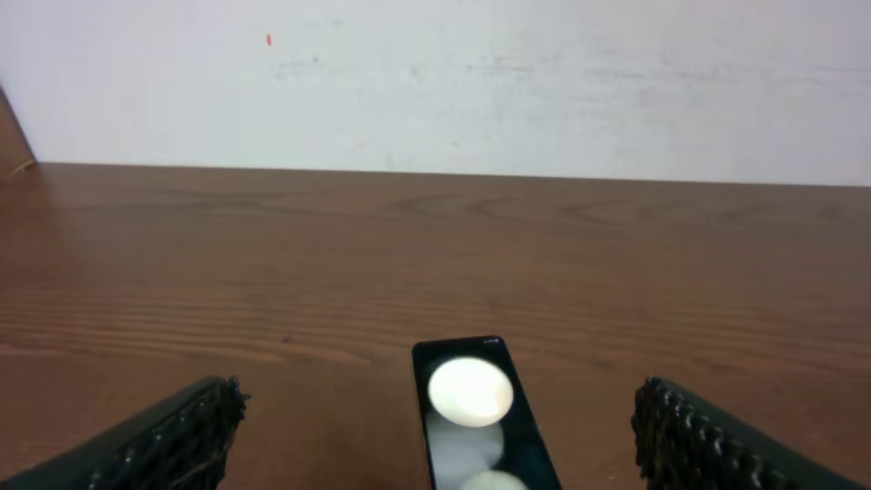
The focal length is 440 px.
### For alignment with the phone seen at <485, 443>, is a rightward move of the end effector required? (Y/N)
Y

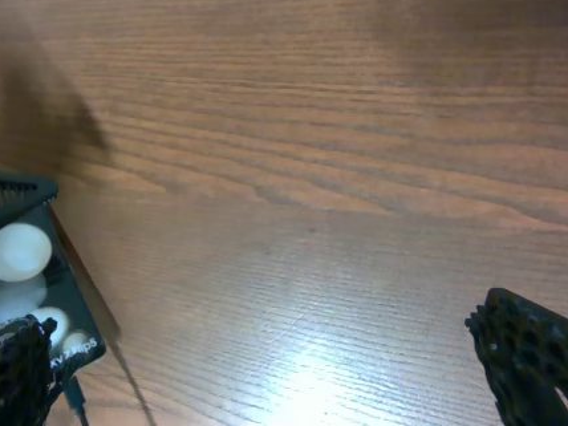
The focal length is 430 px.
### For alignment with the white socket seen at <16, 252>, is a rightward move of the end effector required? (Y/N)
N

